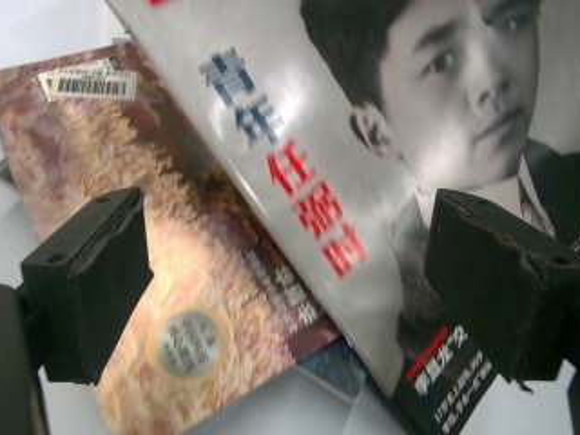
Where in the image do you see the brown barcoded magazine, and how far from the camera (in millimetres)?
[178, 263], 158 mm
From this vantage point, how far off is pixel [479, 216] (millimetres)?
94
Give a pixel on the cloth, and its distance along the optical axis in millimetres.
No cloth visible.
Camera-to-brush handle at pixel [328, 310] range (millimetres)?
Not in the image.
